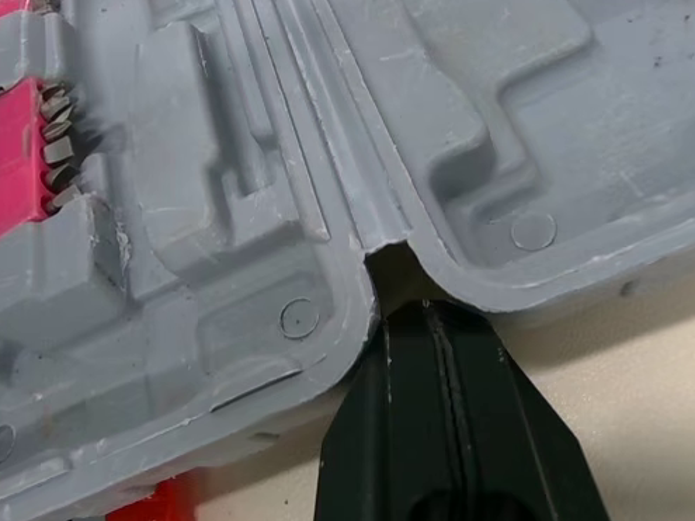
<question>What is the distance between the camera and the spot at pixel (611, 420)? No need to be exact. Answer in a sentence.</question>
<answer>The distance between the lens and the spot at pixel (611, 420) is 85 millimeters.</answer>
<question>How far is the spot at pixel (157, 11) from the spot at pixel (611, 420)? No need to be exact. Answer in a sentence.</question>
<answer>In the real scene, the spot at pixel (157, 11) and the spot at pixel (611, 420) are separated by 155 millimeters, point to point.</answer>
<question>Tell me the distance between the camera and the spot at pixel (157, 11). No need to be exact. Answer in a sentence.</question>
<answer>The estimated depth of the spot at pixel (157, 11) from the camera is 158 millimeters.</answer>
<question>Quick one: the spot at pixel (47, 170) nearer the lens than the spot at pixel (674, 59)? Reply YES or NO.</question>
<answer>NO</answer>
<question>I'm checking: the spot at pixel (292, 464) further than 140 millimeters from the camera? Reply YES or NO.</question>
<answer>NO</answer>
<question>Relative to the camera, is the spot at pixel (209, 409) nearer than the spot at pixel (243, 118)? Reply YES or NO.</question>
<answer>YES</answer>
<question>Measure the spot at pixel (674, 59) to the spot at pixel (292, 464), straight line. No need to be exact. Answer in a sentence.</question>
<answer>A string stretched from the spot at pixel (674, 59) to the spot at pixel (292, 464) would measure 107 millimeters.</answer>
